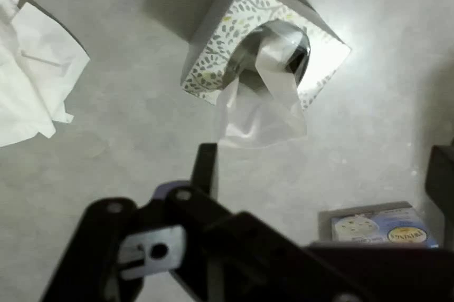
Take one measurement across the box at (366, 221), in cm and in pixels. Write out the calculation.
True size ~ 15.1 cm
Edge pixels: (319, 219), (424, 225)
Apparent size = sqrt((424 - 319)**2 + (225 - 219)**2) = 105 px
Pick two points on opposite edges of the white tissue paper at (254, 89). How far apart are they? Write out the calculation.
True size ~ 6.7 cm
Edge pixels: (221, 91), (296, 88)
Apparent size = sqrt((296 - 221)**2 + (91 - 88)**2) = 75 px
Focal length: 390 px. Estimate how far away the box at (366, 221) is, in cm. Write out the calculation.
Distance = focal length * true size / apparent size = 390 * 15.1 / 105 = 56.1 cm
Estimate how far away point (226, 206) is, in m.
0.586
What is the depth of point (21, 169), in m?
0.542
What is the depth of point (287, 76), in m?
0.340
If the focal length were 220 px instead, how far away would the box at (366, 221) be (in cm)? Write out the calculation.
Distance = focal length * true size / apparent size = 220 * 15.1 / 105 = 31.6 cm
